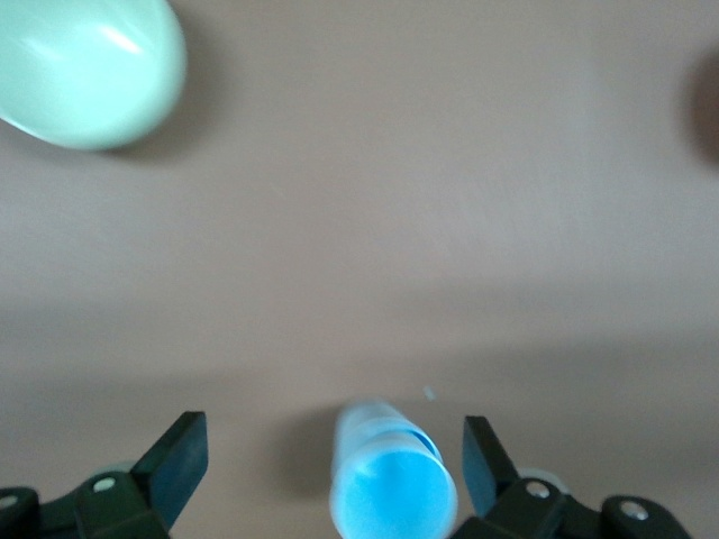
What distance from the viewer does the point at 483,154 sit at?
388 millimetres

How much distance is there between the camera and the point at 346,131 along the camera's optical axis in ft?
1.214

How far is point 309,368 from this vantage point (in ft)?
1.232

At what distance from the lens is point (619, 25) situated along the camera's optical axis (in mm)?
401

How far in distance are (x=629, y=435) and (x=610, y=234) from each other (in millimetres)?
199

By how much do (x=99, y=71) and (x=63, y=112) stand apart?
0.042 metres

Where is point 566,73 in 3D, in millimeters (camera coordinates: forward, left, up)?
(396, -187, 184)

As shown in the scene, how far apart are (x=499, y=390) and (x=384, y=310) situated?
0.435 ft

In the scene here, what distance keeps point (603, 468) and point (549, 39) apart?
0.410m

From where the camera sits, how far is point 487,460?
0.396 feet

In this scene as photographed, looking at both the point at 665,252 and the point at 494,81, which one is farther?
the point at 665,252

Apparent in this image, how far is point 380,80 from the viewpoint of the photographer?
14.65 inches

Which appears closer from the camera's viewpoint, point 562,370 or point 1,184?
point 1,184

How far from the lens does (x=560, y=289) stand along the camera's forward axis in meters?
0.406

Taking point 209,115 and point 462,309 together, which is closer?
point 209,115

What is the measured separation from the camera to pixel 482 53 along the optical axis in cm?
38.4

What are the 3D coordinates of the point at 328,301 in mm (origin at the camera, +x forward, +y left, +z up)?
(375, 30, -23)
